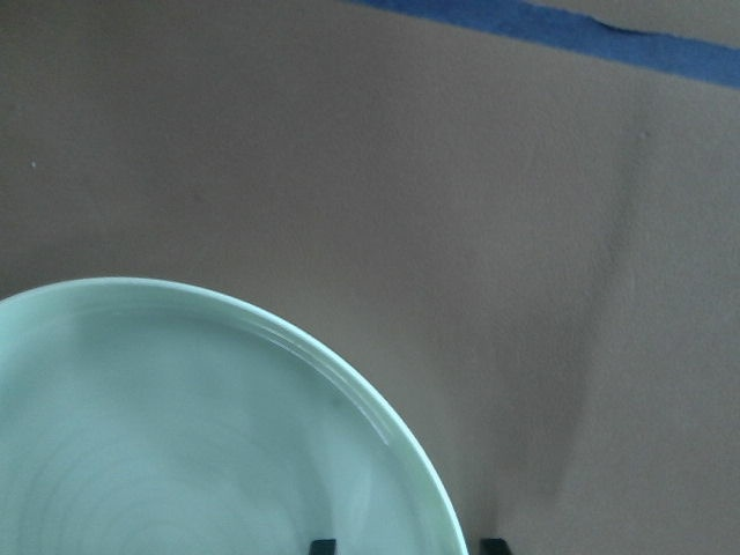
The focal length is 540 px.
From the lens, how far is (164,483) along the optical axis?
0.16 meters

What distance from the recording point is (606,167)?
0.472 ft

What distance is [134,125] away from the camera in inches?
6.22

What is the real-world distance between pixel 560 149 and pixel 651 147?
0.02 meters

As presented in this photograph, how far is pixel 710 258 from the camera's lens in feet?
0.47

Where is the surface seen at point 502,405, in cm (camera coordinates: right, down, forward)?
(3.7, 3.5, 15.2)

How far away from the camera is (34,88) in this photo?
0.527 feet

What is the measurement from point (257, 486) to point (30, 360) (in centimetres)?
7.7

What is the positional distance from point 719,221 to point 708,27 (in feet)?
0.17

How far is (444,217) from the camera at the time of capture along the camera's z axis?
0.15m

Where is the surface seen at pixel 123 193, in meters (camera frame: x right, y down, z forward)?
(-0.074, -0.026, 0.160)

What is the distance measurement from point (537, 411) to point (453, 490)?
0.03 metres

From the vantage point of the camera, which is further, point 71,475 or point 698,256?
point 71,475

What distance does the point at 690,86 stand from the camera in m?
0.14

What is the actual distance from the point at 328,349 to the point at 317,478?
0.04m

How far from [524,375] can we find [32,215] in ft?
0.51

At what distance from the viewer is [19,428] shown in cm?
16.5

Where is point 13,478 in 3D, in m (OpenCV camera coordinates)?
(-0.111, 0.062, 0.167)

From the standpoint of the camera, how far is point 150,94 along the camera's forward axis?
157 millimetres
